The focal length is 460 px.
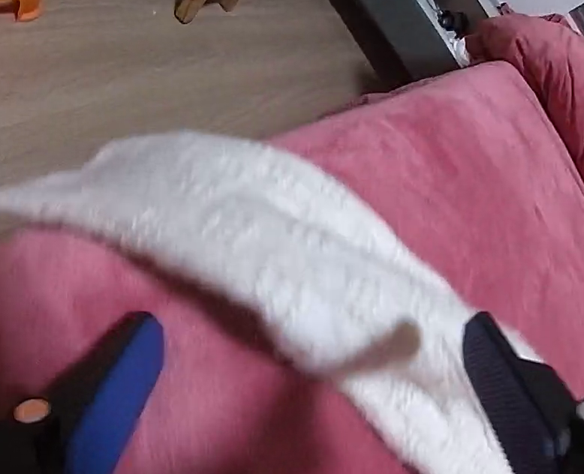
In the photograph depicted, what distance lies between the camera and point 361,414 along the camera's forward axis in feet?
0.442

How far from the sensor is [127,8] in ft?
2.421

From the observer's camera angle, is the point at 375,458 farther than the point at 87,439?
Yes

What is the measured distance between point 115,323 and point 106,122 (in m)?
0.611

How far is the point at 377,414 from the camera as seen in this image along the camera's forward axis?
0.437ft

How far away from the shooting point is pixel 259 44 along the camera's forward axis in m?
0.990

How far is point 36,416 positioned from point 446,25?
4.933ft

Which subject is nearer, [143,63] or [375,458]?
[375,458]

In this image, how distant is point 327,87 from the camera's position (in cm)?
113.3

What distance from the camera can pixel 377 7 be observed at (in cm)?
126.9

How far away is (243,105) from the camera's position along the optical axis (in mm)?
873

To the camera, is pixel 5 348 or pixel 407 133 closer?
pixel 5 348

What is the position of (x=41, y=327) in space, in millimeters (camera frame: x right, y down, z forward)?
(-59, 22, 96)

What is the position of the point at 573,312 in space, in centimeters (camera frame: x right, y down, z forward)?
(22.9, 6.6, 32.5)

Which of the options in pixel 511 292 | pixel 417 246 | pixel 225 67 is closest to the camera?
pixel 417 246

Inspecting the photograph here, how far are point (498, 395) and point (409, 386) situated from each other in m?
0.051

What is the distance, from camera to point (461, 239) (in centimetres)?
22.6

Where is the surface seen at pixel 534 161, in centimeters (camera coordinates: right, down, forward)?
(25.2, -7.5, 43.0)

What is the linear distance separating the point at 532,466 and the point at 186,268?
0.094 meters

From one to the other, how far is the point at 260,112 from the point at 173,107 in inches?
8.40

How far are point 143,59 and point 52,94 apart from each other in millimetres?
202

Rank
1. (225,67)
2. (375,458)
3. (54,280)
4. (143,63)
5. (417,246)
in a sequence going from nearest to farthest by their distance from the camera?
(54,280) < (375,458) < (417,246) < (143,63) < (225,67)

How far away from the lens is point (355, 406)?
13.5 centimetres
